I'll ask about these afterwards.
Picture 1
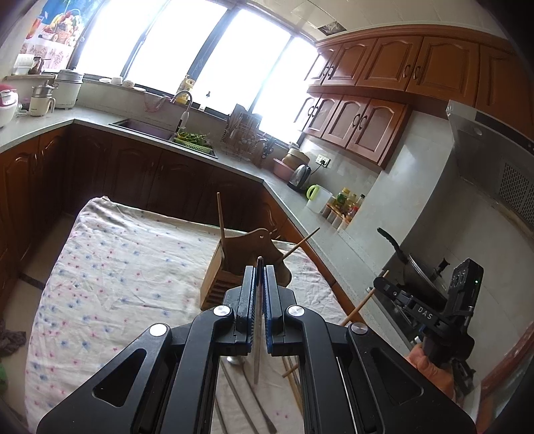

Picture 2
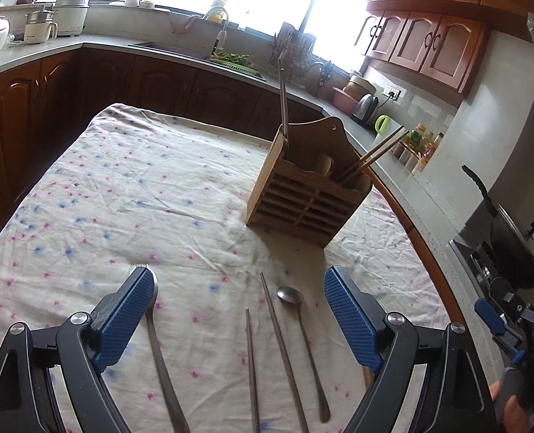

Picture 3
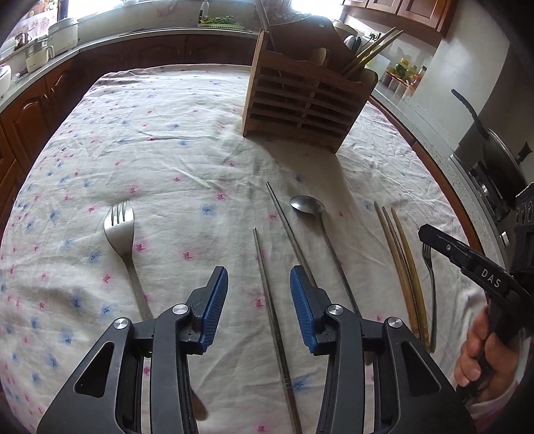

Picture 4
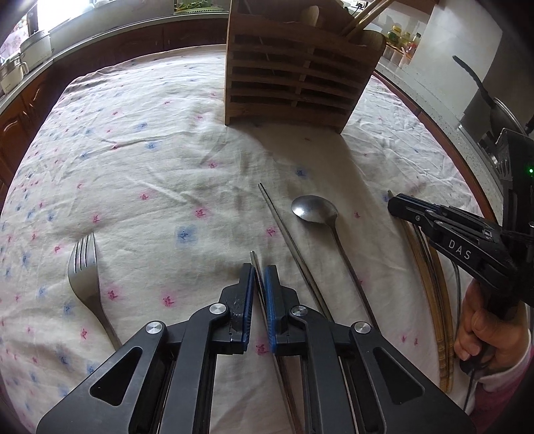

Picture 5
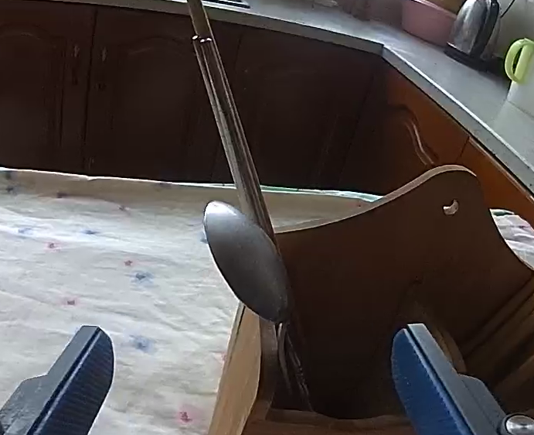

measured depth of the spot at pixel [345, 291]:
194 millimeters
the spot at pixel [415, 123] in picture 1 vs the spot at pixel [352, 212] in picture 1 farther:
The spot at pixel [352, 212] in picture 1
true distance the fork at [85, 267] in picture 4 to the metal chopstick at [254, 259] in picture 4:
116 millimeters
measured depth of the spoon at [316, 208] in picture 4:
155 millimeters
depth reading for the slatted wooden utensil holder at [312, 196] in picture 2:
337 millimeters
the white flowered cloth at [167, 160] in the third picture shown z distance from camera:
198 millimeters
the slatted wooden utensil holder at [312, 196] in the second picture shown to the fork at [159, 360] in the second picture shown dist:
273 millimeters
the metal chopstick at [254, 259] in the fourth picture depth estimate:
131 millimeters
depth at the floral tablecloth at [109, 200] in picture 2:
277 millimeters
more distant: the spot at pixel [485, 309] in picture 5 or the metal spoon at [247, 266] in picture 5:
The spot at pixel [485, 309] in picture 5
